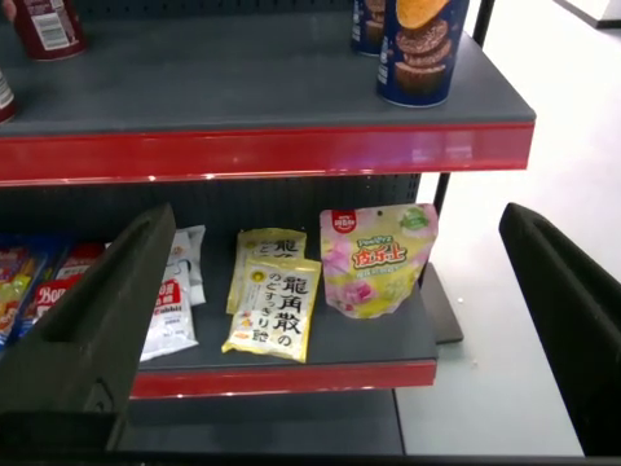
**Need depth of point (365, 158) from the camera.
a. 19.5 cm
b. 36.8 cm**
b

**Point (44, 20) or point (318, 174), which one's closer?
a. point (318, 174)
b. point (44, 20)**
a

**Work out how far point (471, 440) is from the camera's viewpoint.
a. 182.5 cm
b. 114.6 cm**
b

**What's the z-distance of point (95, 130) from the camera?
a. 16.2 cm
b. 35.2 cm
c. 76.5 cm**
b

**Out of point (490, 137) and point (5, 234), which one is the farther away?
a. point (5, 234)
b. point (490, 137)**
a

